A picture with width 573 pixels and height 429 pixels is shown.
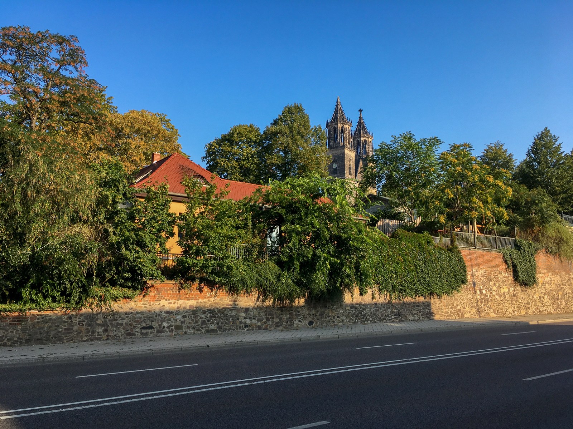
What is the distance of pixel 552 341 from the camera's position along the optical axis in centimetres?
1459

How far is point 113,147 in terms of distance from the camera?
29938 millimetres

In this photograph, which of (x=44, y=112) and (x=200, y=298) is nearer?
(x=200, y=298)

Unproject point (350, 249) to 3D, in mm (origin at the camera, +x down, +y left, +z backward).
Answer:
(1553, -2814, -18422)

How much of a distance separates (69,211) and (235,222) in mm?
6049

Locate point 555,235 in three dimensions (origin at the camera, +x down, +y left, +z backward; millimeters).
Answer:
(1524, -19548, -30438)

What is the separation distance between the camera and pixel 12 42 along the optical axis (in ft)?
74.9

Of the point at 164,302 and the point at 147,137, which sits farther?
the point at 147,137

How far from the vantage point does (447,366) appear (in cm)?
982

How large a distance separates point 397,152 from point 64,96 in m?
21.7

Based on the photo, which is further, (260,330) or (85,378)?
(260,330)

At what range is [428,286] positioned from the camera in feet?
76.7

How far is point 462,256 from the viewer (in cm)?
2530

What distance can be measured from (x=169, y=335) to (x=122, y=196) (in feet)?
18.1

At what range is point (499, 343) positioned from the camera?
46.5 feet

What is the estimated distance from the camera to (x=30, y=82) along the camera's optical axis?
22875 mm

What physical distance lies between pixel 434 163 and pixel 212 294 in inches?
752

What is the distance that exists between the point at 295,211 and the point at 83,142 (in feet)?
47.3

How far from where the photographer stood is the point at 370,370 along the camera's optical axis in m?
9.27

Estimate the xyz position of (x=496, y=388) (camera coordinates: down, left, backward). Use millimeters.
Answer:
(3181, -3836, -7656)

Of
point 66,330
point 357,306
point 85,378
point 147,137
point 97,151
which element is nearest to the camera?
point 85,378

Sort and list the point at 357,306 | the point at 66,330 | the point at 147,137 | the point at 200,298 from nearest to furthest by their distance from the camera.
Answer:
the point at 66,330, the point at 200,298, the point at 357,306, the point at 147,137

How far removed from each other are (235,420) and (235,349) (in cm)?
817
